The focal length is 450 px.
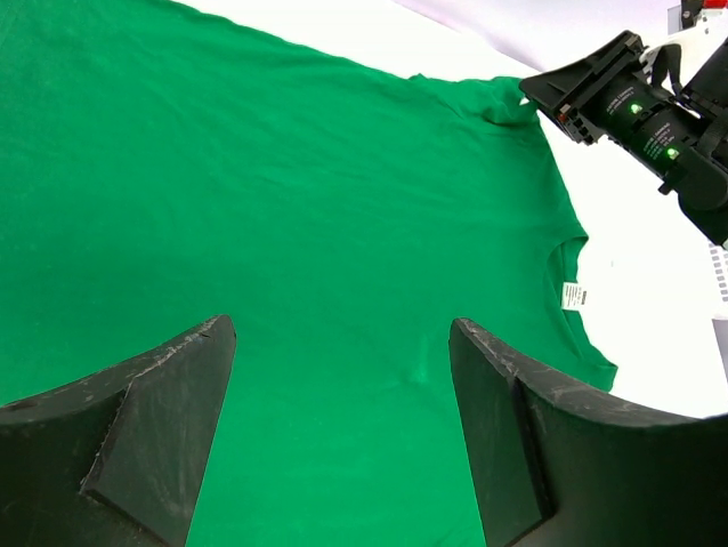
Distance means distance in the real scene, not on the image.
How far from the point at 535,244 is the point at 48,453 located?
1.698 feet

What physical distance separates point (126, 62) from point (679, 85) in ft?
1.646

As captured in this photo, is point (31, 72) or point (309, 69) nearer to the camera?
point (31, 72)

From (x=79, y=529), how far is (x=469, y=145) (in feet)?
1.661

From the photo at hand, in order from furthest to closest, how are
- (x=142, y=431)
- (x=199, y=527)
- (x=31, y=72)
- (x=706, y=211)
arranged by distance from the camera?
1. (x=706, y=211)
2. (x=31, y=72)
3. (x=199, y=527)
4. (x=142, y=431)

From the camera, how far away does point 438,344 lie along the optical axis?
0.418 metres

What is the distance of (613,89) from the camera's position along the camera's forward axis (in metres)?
0.448

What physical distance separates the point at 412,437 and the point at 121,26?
42.0cm

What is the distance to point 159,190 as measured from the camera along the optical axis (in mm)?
341

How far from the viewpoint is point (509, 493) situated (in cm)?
9.1

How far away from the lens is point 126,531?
8.4 centimetres

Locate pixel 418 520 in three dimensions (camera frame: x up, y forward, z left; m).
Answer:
(-0.200, 0.360, -0.044)

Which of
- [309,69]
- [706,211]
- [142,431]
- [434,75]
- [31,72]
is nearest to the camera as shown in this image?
[142,431]

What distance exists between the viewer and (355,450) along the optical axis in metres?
0.354

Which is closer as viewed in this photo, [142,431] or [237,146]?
[142,431]

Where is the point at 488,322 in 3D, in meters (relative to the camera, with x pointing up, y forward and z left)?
(-0.049, 0.454, -0.126)

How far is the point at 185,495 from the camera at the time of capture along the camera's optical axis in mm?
109

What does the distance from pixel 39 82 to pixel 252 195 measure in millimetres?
172

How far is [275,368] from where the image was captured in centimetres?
34.3

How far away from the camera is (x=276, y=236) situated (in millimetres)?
374

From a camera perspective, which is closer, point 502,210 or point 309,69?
point 309,69

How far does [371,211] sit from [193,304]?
0.603 ft

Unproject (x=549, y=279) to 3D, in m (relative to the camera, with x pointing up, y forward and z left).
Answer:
(-0.006, 0.504, -0.208)
